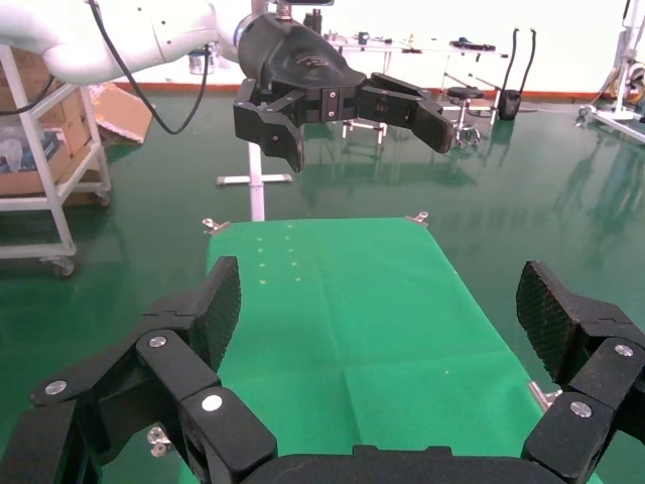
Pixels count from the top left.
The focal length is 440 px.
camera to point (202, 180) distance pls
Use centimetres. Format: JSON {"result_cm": 262.6}
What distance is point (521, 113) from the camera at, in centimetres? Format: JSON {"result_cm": 413.0}
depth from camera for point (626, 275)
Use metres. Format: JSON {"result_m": 2.038}
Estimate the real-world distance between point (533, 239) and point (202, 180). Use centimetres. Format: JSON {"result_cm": 190.0}
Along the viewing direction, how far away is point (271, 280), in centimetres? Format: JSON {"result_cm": 101.7}
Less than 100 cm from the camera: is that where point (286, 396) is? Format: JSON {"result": true}
